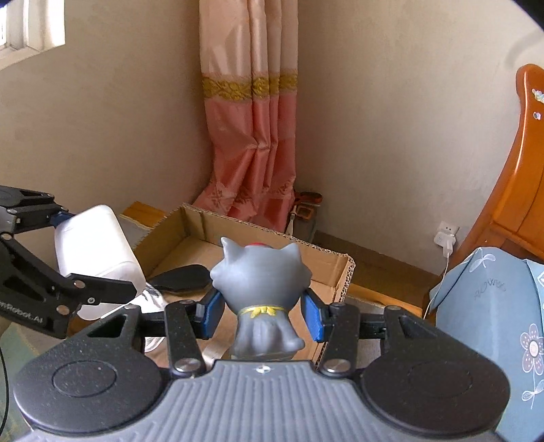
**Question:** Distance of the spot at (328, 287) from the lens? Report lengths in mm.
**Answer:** The camera sees the spot at (328, 287) at a depth of 330 mm.

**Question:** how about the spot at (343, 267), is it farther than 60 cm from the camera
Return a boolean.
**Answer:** false

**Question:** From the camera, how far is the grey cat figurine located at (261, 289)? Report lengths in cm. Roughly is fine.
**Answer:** The grey cat figurine located at (261, 289) lies at roughly 12 cm from the camera.

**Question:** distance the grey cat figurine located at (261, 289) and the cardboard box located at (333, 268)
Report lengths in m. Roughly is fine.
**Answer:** As the crow flies, the grey cat figurine located at (261, 289) to the cardboard box located at (333, 268) is 0.21 m.

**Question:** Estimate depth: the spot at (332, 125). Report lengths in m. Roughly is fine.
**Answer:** The estimated depth of the spot at (332, 125) from the camera is 0.81 m.

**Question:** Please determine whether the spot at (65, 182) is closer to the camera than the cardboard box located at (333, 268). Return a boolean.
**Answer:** false

